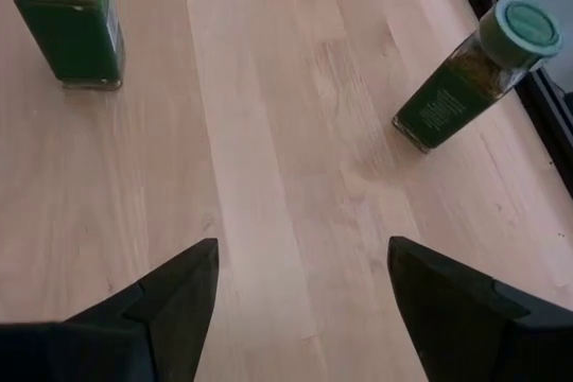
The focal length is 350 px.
<question>If the hand keeps moving straight where it points, how far until the fingertips are level with the green-lidded spice jar at (514,42)?</question>
<answer>Approximately 10.6 cm.</answer>
<question>left/right distance from the fingertips to the green-lidded spice jar at (514,42)</question>
<answer>12.2 cm right.</answer>
<question>camera view, up or down, to get the fingers pointed at the green-lidded spice jar at (514,42)</question>
<answer>Up.</answer>
